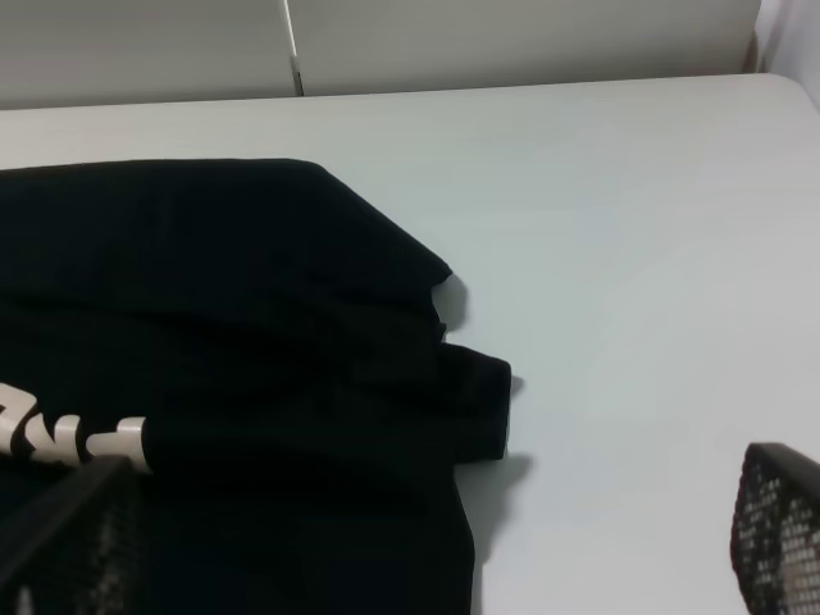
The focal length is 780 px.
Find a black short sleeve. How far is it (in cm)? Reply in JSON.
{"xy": [231, 320], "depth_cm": 46.9}
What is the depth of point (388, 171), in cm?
60.6
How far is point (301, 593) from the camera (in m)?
0.373
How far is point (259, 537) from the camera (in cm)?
39.4
